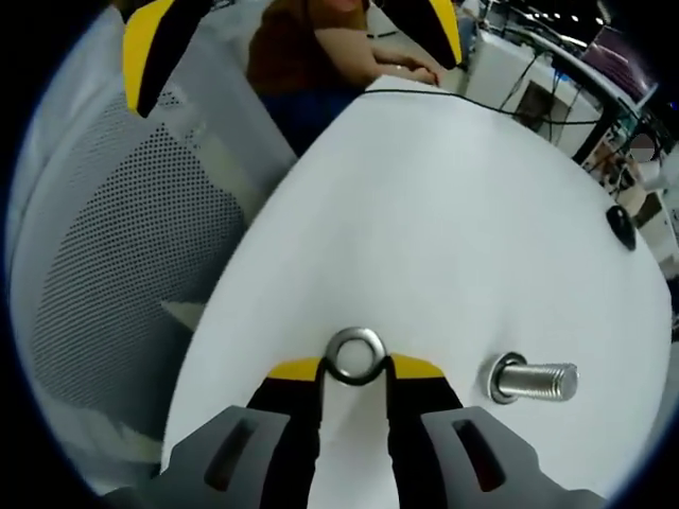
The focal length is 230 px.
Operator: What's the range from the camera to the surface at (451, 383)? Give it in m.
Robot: 0.115 m
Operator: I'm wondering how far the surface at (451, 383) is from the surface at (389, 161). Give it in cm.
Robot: 18.1 cm
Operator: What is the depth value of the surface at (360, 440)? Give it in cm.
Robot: 10.4 cm
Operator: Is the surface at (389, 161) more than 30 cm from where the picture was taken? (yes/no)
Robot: no
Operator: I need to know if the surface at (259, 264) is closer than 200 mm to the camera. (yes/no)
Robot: yes
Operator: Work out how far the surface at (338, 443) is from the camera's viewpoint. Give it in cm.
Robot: 10.3 cm
